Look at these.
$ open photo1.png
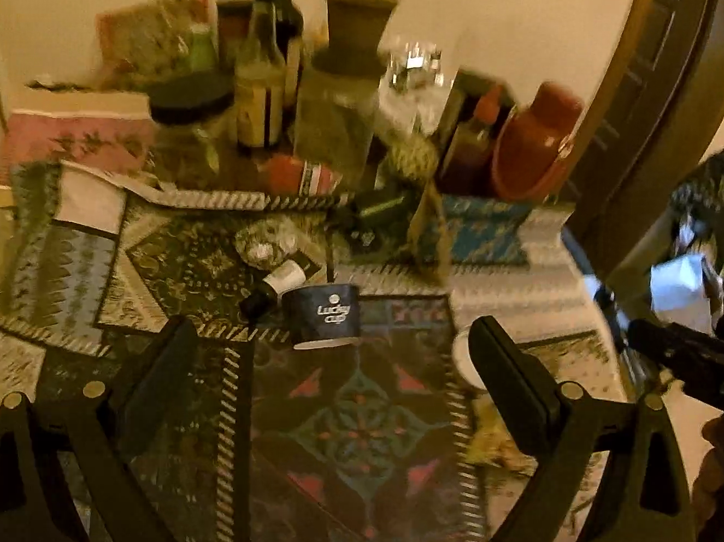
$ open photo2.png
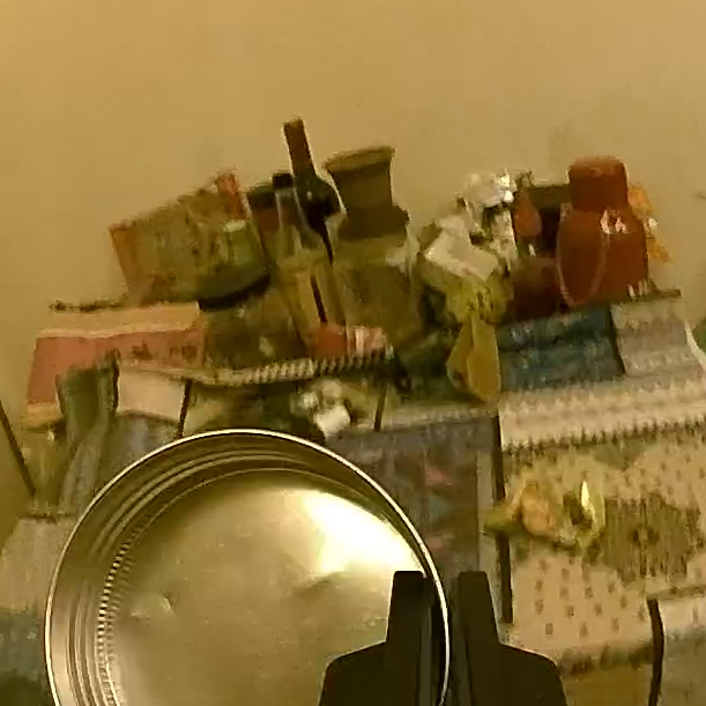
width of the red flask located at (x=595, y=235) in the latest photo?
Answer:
0.100 m
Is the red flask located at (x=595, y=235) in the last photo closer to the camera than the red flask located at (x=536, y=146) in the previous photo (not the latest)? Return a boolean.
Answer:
false
